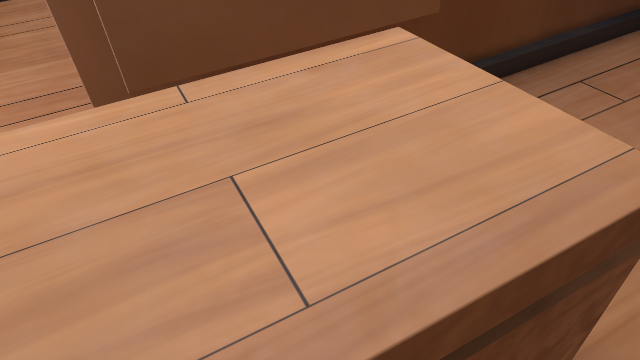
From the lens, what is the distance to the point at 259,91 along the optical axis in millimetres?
455

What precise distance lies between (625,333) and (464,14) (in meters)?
0.844

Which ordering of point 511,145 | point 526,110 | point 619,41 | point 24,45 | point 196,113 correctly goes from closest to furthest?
point 511,145 < point 526,110 < point 196,113 < point 619,41 < point 24,45

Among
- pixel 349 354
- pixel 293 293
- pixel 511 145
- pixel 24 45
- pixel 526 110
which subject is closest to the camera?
pixel 349 354

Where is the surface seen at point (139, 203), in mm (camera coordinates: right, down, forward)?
(-138, 18, 328)

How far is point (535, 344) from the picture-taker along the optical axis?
37.3 cm

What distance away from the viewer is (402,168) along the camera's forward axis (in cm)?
34.4

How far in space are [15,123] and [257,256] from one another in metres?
1.312

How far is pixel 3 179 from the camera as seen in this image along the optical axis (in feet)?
1.182

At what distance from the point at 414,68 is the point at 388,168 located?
0.182 metres

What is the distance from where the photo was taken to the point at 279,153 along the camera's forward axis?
369mm

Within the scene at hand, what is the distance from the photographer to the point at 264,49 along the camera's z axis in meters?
0.839

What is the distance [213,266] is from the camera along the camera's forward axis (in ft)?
0.912

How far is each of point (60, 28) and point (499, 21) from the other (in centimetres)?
110.0

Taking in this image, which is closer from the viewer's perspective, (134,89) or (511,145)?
(511,145)

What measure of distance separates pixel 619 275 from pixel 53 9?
0.869 metres

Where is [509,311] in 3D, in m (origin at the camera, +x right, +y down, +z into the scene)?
(0.128, 0.089, 0.289)

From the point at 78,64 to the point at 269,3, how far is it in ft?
1.200

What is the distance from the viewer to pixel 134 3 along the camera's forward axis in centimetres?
68.8

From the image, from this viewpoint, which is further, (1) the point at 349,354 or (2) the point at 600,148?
(2) the point at 600,148

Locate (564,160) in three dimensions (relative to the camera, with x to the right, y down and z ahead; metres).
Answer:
(0.195, -0.016, 0.342)

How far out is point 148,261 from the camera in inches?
11.18

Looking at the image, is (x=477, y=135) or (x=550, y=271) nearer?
(x=550, y=271)
